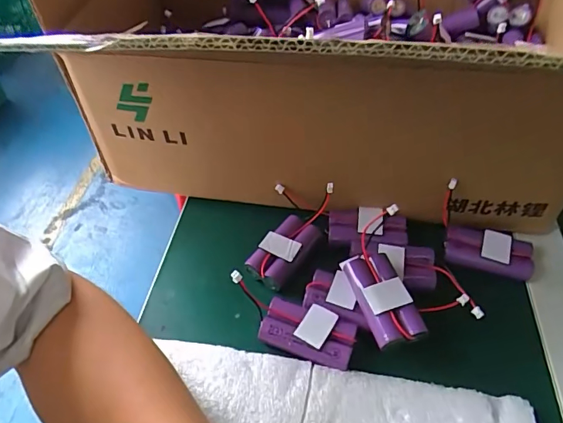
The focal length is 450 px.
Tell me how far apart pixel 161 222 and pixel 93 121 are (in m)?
0.986

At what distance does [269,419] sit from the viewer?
28.7cm

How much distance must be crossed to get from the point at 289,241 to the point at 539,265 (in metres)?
0.209

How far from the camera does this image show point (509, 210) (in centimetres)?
38.2

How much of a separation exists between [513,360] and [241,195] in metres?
0.248

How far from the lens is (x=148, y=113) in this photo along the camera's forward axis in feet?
1.163

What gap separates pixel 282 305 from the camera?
0.335m

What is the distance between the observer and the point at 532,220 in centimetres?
38.9

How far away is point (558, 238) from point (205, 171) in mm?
316

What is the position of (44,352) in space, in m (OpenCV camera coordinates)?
(-0.137, 0.082, 0.254)

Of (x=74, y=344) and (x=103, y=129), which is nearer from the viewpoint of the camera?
(x=74, y=344)

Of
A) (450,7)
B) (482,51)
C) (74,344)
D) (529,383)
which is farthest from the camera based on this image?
(450,7)

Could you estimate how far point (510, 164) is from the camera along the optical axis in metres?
0.352

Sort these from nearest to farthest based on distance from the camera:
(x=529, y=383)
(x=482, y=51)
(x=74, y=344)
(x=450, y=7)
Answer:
(x=482, y=51), (x=74, y=344), (x=529, y=383), (x=450, y=7)

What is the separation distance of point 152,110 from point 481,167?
0.263 meters

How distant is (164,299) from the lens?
356 millimetres

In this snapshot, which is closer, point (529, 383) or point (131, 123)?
point (529, 383)

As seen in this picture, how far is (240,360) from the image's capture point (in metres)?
0.314

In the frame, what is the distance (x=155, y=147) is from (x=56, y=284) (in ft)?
0.510

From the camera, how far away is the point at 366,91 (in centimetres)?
30.0

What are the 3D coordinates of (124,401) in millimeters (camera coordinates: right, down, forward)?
(-85, 103, 241)

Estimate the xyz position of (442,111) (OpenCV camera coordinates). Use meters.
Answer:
(0.113, -0.070, 0.318)

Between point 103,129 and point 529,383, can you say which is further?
point 103,129
